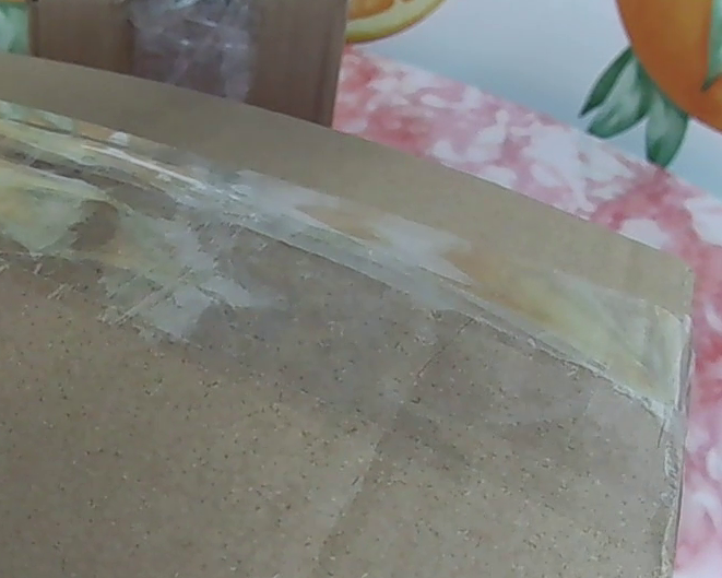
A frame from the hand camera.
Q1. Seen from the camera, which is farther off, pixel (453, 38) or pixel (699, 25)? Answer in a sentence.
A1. Comparing pixel (453, 38) with pixel (699, 25), the object at greater depth is pixel (453, 38).

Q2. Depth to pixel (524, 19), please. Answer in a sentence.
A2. From where the picture was taken, pixel (524, 19) is about 70.4cm away.

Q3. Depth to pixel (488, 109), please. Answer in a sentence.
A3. The estimated depth of pixel (488, 109) from the camera is 67.6cm.

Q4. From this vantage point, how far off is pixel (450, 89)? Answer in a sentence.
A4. Relative to the camera, pixel (450, 89) sits at a depth of 70.2cm.

